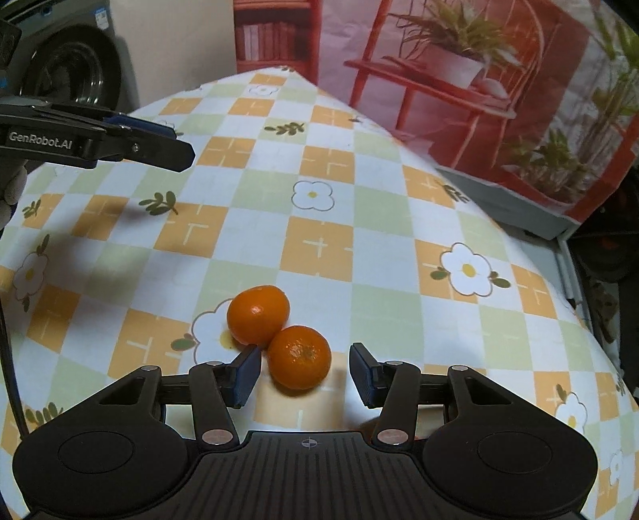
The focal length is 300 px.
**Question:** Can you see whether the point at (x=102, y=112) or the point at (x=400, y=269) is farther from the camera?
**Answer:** the point at (x=400, y=269)

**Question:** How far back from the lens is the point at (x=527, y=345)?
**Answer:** 8.0 inches

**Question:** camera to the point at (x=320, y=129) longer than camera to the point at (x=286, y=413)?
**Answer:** yes

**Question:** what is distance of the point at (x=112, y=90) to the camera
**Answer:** 31.1 inches

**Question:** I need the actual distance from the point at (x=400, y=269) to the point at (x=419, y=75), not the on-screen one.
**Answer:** 24.1 inches

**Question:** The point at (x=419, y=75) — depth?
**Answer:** 21.9 inches

